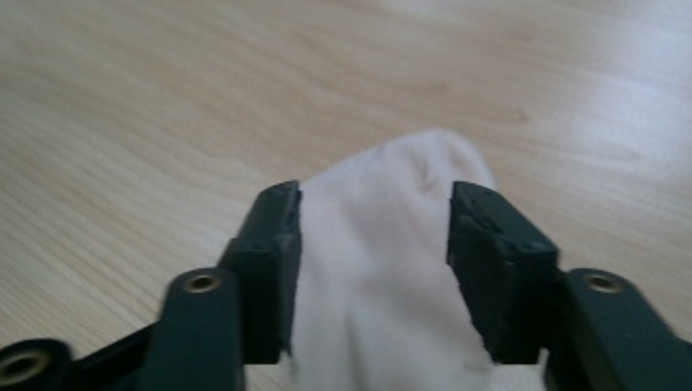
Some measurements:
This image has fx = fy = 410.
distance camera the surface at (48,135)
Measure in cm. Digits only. 20.8
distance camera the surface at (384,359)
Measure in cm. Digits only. 13.5
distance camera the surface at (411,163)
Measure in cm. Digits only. 17.6
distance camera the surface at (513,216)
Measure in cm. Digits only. 8.3
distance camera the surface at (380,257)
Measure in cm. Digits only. 15.2
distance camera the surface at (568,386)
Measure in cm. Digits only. 6.6
